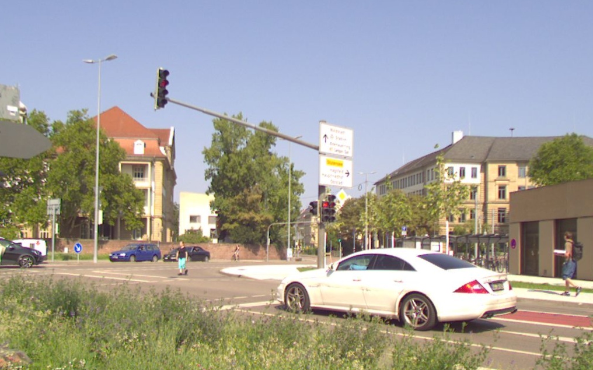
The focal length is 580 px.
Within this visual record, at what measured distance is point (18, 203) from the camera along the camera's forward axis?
6892 centimetres

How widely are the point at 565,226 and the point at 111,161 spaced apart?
59.2 m

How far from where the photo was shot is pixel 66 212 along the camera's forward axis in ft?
238

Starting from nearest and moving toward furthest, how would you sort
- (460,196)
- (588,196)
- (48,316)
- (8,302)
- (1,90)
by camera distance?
(1,90) < (48,316) < (8,302) < (460,196) < (588,196)

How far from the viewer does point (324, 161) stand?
2268 cm

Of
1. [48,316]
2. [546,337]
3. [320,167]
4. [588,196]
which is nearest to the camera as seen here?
[48,316]

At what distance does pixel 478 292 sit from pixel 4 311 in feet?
24.4

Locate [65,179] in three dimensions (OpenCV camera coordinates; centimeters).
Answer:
(-2824, -75, 6897)

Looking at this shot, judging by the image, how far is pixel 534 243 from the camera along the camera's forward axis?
32714 mm

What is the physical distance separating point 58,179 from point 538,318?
65.3m

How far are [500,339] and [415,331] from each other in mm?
1327

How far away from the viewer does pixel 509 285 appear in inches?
412

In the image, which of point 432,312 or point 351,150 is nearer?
point 432,312

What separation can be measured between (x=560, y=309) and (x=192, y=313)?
10.5 metres

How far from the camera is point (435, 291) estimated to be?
10091 mm

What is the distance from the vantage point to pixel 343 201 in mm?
23269

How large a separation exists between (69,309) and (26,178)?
70.9 metres

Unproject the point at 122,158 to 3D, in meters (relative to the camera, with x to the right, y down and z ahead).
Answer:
(-23.61, -3.57, 77.29)

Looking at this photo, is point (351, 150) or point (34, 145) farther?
point (351, 150)

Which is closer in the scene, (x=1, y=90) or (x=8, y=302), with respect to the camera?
(x=1, y=90)

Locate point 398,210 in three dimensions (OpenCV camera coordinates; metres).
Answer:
(5.50, 1.43, 32.70)

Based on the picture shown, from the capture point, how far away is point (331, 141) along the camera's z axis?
2310 centimetres

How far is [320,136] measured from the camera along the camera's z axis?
74.5ft
